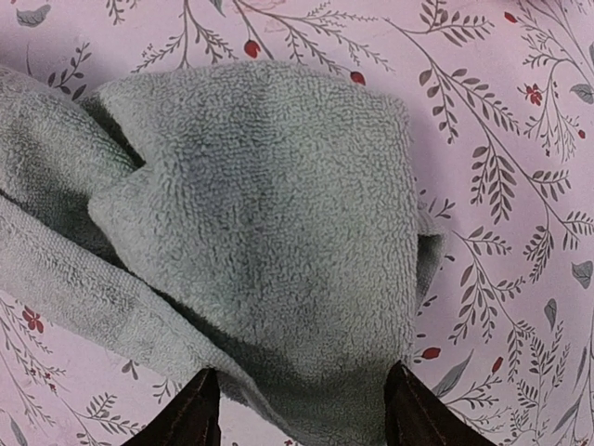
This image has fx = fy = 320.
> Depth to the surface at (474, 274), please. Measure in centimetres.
13.2 cm
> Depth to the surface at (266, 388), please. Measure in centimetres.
9.1 cm
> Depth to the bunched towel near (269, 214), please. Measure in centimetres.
8.7 cm
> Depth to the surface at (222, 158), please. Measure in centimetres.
8.3 cm
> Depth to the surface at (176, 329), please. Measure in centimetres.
8.8 cm
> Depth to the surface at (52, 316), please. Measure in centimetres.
9.2 cm
